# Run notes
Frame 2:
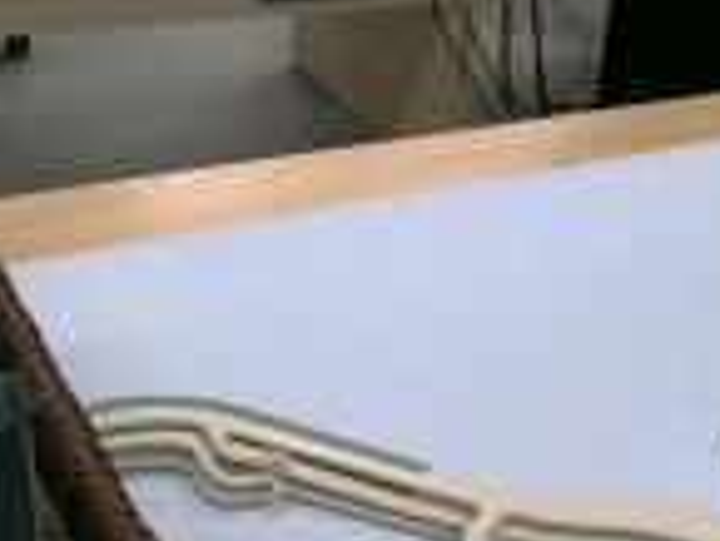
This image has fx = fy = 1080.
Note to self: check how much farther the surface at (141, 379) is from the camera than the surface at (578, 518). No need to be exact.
6 centimeters.
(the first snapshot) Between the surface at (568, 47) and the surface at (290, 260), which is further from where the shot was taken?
The surface at (568, 47).
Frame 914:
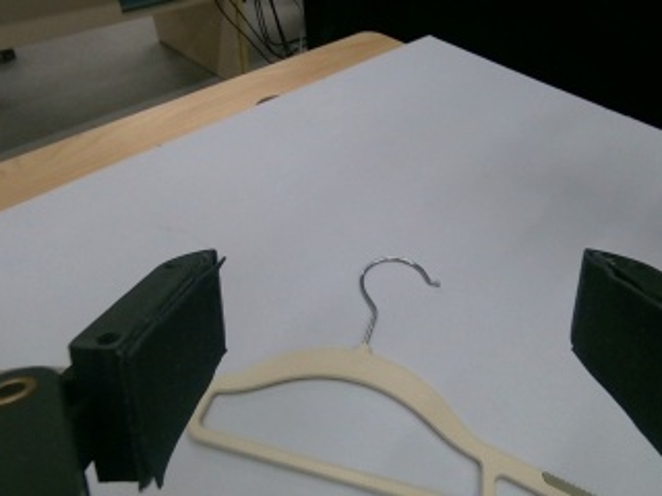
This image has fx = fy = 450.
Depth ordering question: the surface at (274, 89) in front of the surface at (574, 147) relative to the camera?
No.
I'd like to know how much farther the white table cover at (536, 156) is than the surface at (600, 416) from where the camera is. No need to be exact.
17 centimeters.
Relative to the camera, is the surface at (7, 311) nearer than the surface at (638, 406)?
No.
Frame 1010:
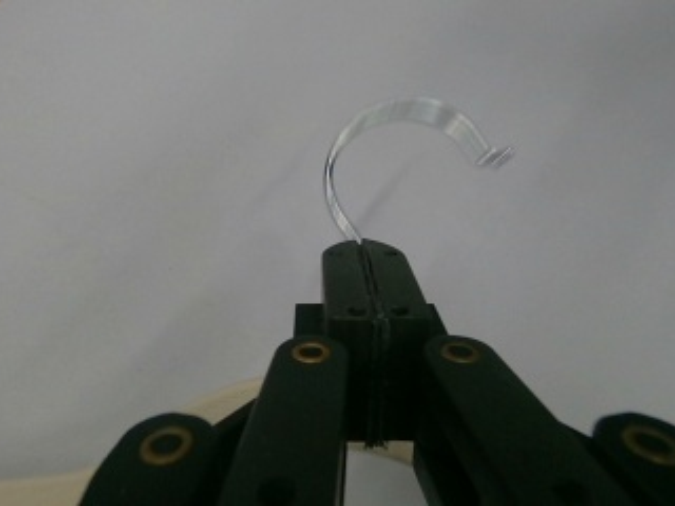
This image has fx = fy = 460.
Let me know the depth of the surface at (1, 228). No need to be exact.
18 centimeters.
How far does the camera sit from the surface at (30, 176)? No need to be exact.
19 centimeters.
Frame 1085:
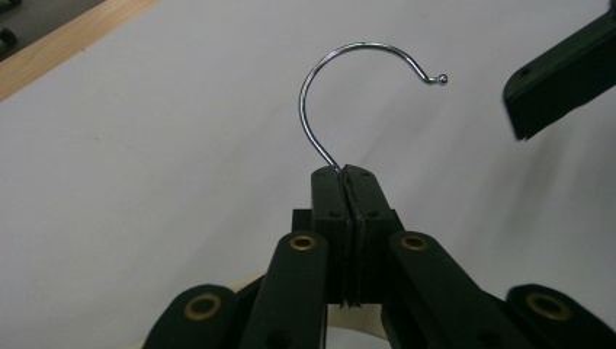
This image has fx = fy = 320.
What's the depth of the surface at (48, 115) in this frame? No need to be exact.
23 centimeters.
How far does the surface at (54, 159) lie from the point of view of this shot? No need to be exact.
21 centimeters.
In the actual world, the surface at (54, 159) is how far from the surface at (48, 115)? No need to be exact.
5 centimeters.
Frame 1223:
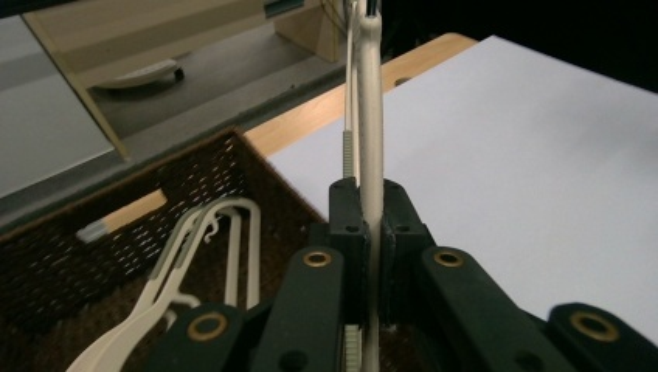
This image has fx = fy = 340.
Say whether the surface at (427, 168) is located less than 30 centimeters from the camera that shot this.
No.
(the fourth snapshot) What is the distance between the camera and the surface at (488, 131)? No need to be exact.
19 centimeters.
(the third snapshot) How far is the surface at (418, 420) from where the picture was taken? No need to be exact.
8 centimeters.
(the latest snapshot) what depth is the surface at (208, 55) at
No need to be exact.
200 centimeters.
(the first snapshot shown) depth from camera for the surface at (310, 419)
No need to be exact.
39 centimeters.
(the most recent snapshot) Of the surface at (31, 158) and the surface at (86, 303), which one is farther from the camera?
The surface at (31, 158).
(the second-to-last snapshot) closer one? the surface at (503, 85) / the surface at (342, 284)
The surface at (342, 284).
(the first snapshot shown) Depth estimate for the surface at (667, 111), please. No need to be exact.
73 centimeters.
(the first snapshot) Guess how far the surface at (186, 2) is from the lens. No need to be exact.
160 centimeters.
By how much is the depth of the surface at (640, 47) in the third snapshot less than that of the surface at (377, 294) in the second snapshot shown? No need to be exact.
7 centimeters.
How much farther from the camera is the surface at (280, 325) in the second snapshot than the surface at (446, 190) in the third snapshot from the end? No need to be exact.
9 centimeters.
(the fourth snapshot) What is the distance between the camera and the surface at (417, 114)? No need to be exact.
20 centimeters.
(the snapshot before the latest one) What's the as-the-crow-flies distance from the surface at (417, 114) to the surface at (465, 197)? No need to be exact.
6 centimeters.
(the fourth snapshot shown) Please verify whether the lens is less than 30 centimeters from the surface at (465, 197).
Yes.
